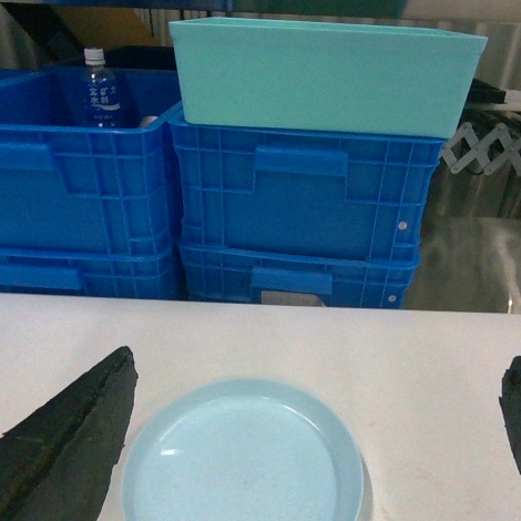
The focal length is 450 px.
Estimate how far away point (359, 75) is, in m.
0.455
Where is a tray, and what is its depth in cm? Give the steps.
Pixel: (245, 460)
Opposite edges: (130, 450), (357, 450)
Apparent size = 357 - 130 = 227 px
Real size: about 18.7 cm
Depth = focal length * real size / apparent size = 450 * 18.7 / 227 = 37.1 cm
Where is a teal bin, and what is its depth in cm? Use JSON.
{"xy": [320, 77], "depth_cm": 45.7}
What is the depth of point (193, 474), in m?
0.355
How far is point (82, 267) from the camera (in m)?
0.559
